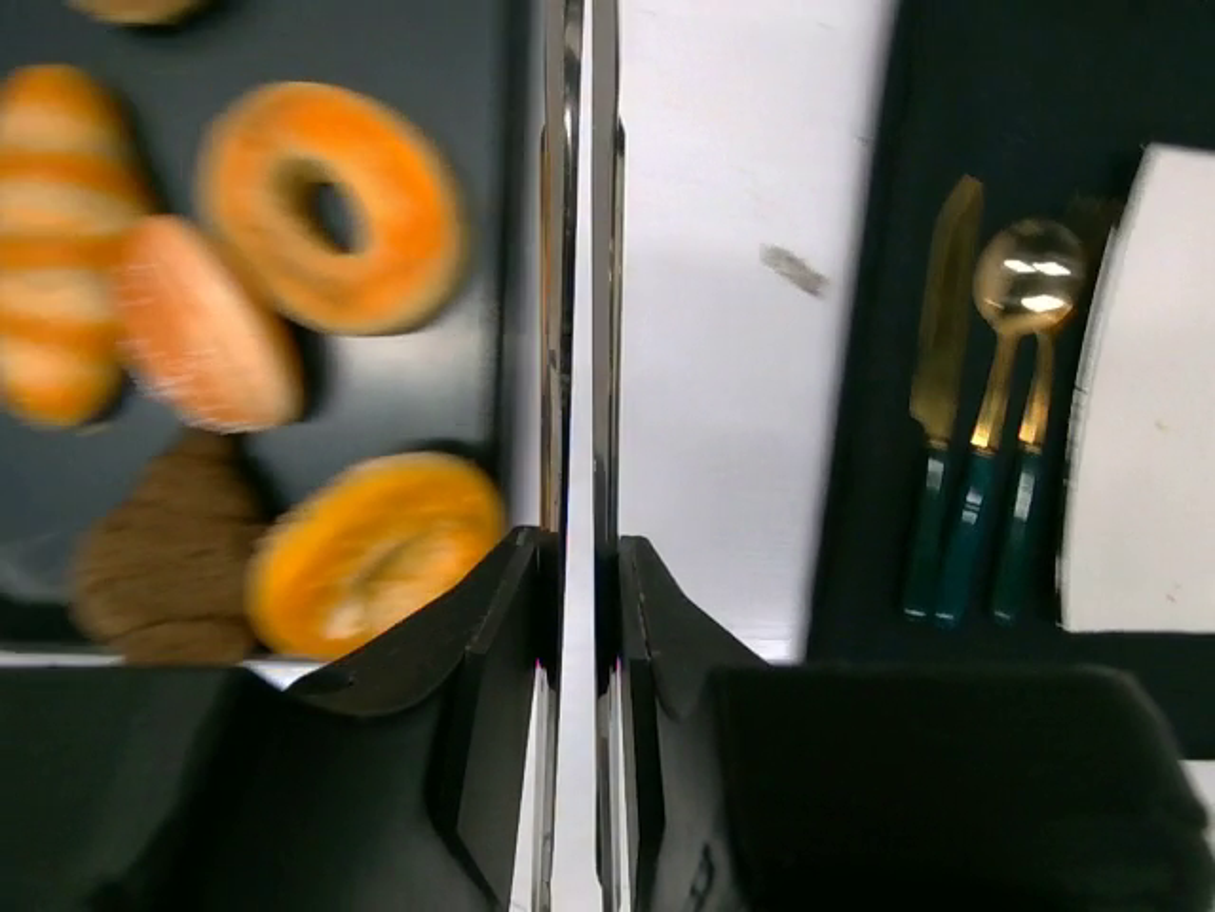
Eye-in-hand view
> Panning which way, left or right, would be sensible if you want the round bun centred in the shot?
left
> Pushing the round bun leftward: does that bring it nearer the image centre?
no
